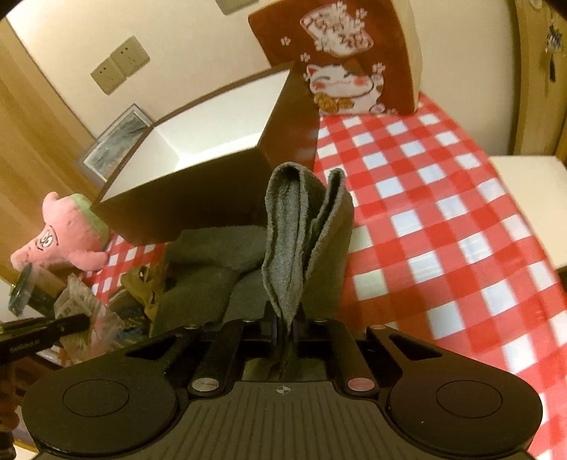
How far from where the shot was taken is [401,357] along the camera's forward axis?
0.066 metres

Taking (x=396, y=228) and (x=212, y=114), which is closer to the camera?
(x=396, y=228)

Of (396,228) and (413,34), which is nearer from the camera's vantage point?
(396,228)

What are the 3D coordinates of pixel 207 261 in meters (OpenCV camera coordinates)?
(-0.075, 0.016, 0.254)

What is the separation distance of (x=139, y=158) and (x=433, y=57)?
74.1cm

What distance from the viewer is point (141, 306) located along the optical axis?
1.034 feet

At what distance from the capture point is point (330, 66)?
1.080 ft

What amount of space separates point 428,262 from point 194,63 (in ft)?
2.076

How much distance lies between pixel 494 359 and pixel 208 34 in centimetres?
72.4

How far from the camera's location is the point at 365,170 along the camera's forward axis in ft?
1.027

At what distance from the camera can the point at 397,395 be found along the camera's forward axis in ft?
0.165

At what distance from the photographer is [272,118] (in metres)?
0.241

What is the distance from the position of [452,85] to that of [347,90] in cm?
45.6

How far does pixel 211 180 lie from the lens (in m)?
0.259

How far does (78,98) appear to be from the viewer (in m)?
0.496

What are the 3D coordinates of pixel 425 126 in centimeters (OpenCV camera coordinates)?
(20.3, -17.0, 31.3)

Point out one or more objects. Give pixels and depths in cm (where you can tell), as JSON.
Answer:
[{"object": "folded grey towel", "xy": [290, 230]}, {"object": "checked tablecloth", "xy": [442, 219], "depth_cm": 23.2}, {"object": "red lucky-cat cushion", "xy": [351, 64], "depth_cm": 31.0}]

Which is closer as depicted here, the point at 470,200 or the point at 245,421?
the point at 245,421
